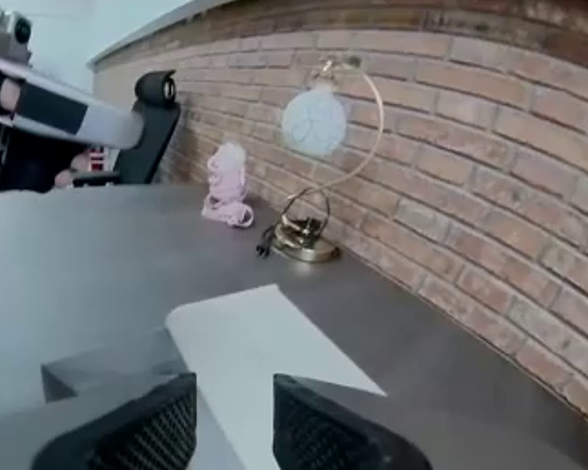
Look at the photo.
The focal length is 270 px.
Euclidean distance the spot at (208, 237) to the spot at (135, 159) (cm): 86.1
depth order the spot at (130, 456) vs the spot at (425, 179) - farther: spot at (425, 179)
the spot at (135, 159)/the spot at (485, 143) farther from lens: spot at (135, 159)
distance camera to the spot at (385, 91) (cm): 59.3
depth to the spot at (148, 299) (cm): 35.7
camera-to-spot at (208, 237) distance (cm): 57.2
